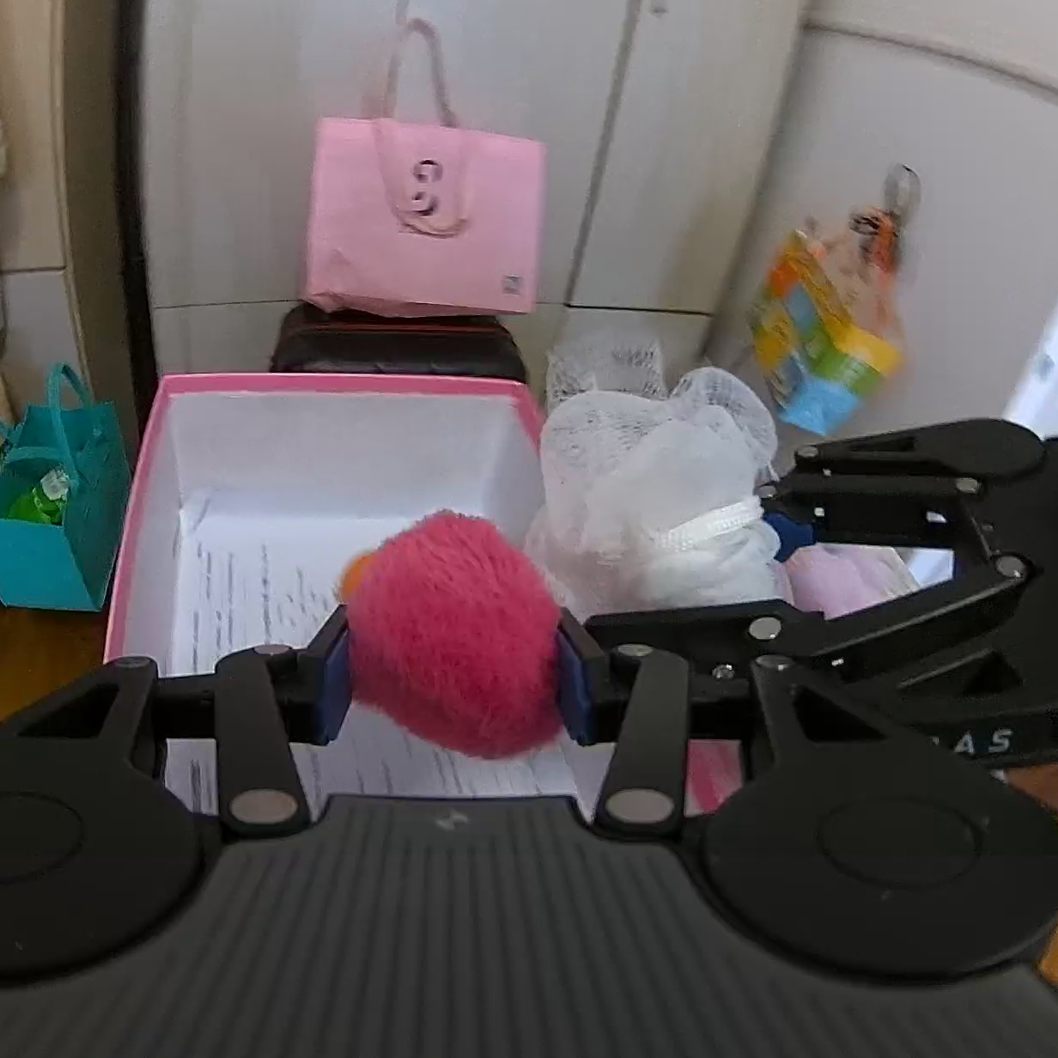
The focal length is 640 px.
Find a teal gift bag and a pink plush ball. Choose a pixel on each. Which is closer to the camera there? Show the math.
Teal gift bag: pixel (36, 563), depth ≈ 74.6 cm
Pink plush ball: pixel (451, 614), depth ≈ 13.0 cm
Depths: 13.0 < 74.6
Closer to the camera: pink plush ball
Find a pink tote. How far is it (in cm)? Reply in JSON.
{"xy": [422, 215], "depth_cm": 80.6}
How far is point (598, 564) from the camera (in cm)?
14.6
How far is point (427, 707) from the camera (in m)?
0.130
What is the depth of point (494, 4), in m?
0.722
